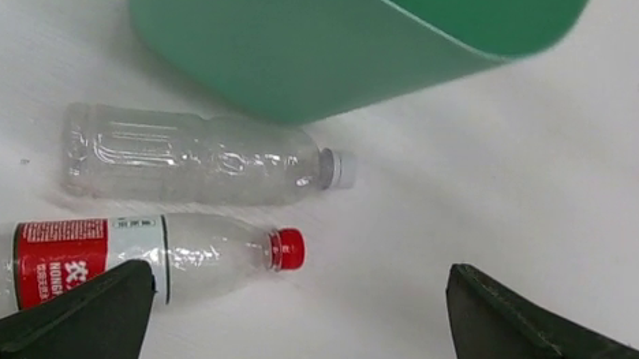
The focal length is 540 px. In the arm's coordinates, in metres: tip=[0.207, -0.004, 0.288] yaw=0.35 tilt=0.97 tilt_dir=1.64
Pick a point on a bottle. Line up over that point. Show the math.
Bottle: at (8, 269)
Spot straight below the gripper: (183, 249)
Offset right in the image ≈ -0.103 m
Offset up in the image ≈ -0.011 m
Image right, in the arm's axes = (cos(yaw), sin(yaw)) = (cos(0.35), sin(0.35)) = (0.939, 0.343)
Image up, in the arm's axes = (-sin(yaw), cos(yaw)) = (-0.343, 0.939)
Move = offset right * image right + offset up * image up = -0.103 * (0.939, 0.343) + (-0.011) * (-0.343, 0.939) = (-0.093, -0.046) m
New position = tip + move = (0.207, -0.004) + (-0.093, -0.046) = (0.114, -0.050) m
Distance to move = sqrt((-0.093)^2 + (-0.046)^2) = 0.104 m
Lined up before the move (within 0.02 m)? 0.104 >= 0.02, so no
